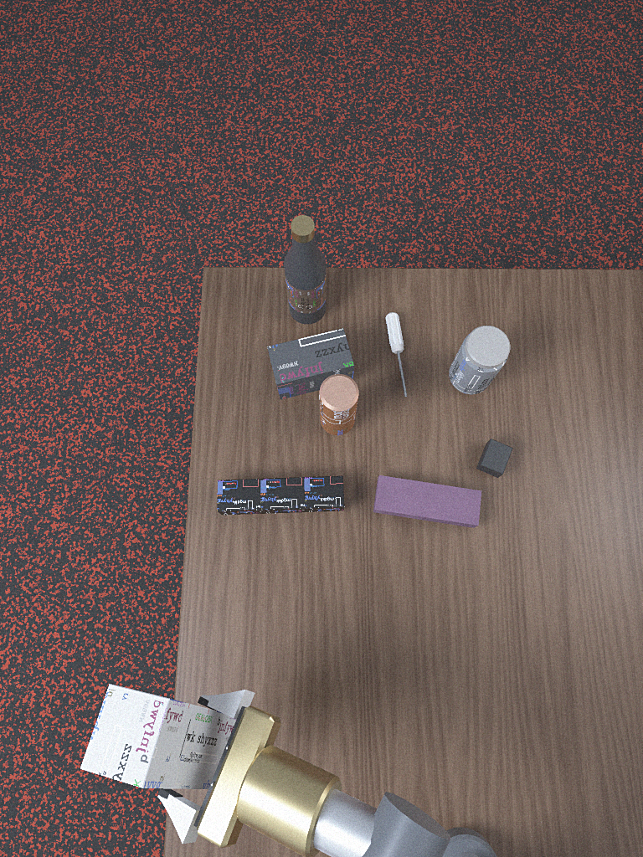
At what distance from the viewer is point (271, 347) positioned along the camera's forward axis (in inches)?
36.66

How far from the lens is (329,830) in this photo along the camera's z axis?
0.552 meters

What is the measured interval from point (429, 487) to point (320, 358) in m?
0.247

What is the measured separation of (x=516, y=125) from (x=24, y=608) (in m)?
2.017

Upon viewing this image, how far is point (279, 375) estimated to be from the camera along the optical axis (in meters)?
0.919

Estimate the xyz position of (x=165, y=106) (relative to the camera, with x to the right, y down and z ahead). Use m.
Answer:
(-0.503, -1.037, 2.036)

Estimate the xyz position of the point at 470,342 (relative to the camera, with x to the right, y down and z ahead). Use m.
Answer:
(0.206, -0.119, 0.878)

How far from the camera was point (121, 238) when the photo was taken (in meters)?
1.907

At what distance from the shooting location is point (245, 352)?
1.008 m

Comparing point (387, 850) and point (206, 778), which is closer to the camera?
point (387, 850)

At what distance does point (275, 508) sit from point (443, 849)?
0.469 m

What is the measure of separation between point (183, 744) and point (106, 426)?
127.5 cm

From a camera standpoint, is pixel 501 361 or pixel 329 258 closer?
pixel 501 361

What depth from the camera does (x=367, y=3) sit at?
2.145m

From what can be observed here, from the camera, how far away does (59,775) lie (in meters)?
1.516

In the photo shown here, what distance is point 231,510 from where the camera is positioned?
2.954 feet
